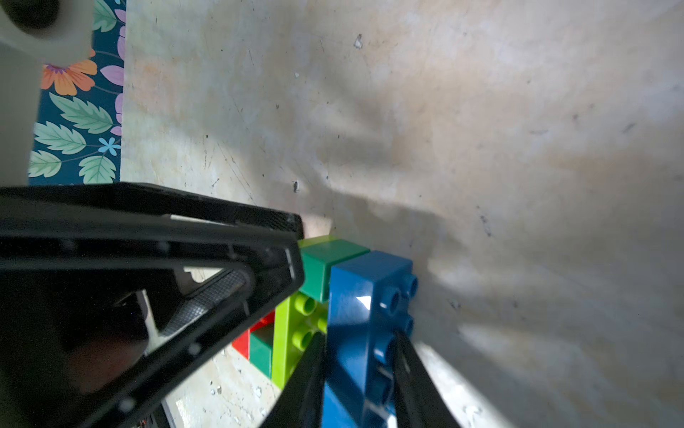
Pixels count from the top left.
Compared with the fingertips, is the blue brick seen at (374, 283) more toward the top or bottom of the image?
top
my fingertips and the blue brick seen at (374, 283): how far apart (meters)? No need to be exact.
0.03
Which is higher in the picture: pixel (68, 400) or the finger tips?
the finger tips
